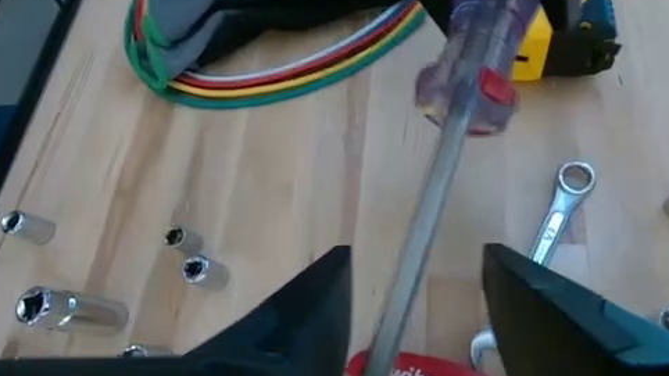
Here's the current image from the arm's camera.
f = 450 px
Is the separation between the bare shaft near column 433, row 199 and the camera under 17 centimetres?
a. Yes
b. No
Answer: a. Yes
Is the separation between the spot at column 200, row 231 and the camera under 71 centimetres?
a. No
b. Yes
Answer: b. Yes
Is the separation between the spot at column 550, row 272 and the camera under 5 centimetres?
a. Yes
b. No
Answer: b. No
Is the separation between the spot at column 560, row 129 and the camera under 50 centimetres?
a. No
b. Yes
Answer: b. Yes
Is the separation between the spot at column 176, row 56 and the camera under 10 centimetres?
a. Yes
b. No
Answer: b. No
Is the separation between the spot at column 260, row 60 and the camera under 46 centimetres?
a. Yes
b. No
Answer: a. Yes
